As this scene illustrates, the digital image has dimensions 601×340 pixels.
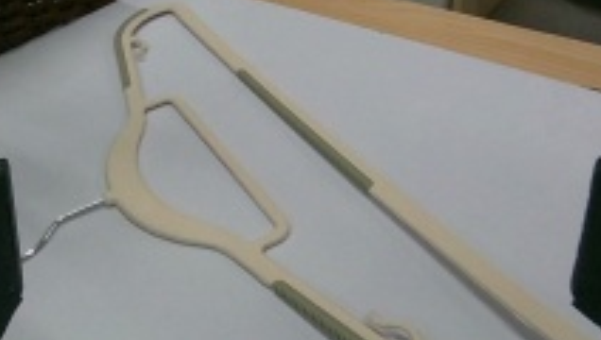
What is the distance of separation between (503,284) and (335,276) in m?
0.072

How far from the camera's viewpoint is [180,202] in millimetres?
331

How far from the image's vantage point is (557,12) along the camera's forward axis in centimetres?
174.8

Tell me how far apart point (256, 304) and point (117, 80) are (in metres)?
0.227

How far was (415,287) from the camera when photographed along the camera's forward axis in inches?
11.16

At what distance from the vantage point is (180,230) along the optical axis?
0.311m

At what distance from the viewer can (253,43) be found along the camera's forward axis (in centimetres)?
46.3

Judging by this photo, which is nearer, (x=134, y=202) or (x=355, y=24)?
(x=134, y=202)

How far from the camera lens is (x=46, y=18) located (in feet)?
1.585

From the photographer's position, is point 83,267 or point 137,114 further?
point 137,114

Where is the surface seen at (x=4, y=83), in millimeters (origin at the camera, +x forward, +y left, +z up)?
(433, 219, 64)

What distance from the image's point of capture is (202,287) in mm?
287

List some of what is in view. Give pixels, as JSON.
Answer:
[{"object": "hanger", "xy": [208, 216]}]

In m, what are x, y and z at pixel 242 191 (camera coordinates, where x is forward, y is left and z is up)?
(0.337, 0.032, -0.011)

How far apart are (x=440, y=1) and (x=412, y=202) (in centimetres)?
135.8

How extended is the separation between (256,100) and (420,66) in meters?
0.115

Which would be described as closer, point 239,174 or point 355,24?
point 239,174

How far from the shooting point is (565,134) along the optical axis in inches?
14.32
